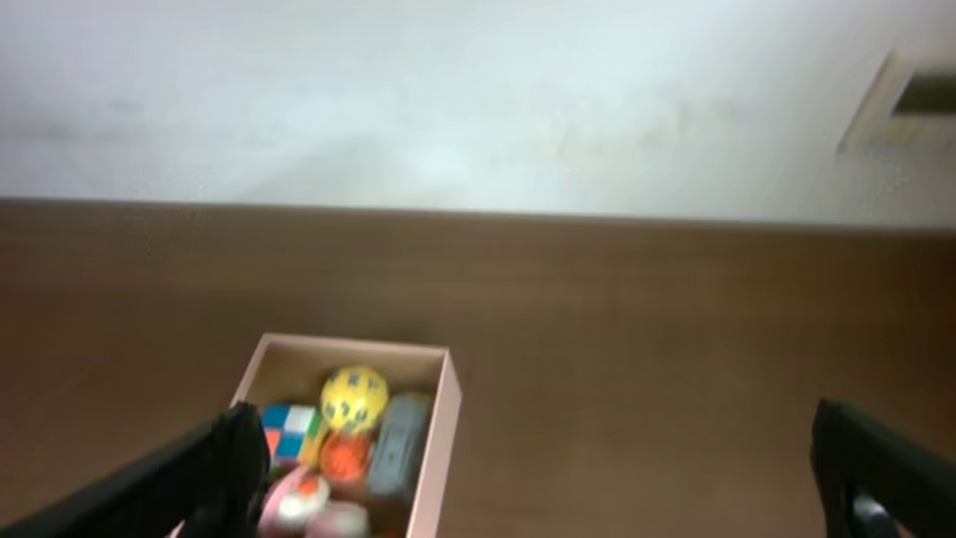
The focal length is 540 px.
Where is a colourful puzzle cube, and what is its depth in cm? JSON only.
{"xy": [291, 422], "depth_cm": 51.6}
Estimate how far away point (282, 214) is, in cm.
76.7
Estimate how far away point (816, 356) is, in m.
0.61
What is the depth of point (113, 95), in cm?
64.8
